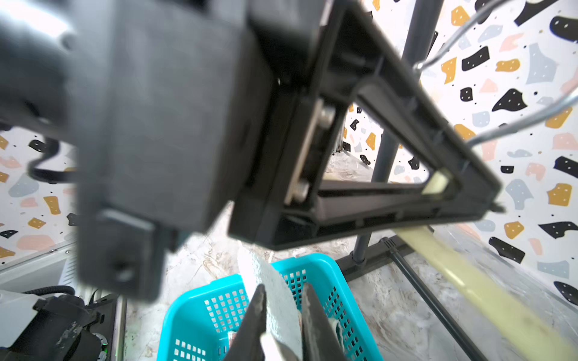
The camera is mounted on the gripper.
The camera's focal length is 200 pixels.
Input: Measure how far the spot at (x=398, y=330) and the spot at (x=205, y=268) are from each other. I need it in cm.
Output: 38.4
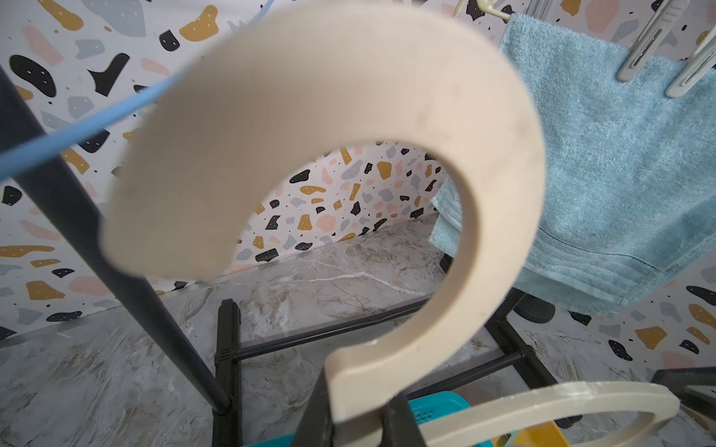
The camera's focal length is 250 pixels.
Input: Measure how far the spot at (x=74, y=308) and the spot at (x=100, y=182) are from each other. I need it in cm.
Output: 28.8
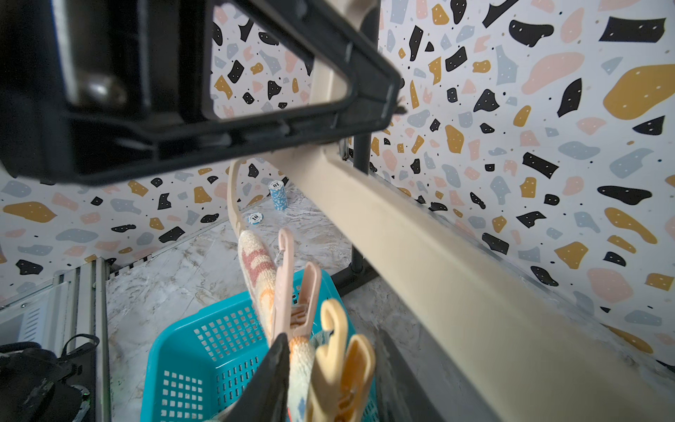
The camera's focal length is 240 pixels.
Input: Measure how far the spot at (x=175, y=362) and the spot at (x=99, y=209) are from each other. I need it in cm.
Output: 40.1
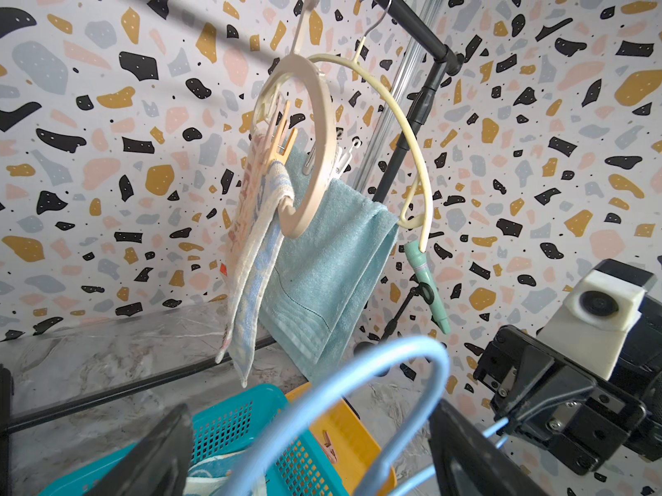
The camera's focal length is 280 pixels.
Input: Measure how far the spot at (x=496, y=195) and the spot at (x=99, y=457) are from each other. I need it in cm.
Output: 95.7
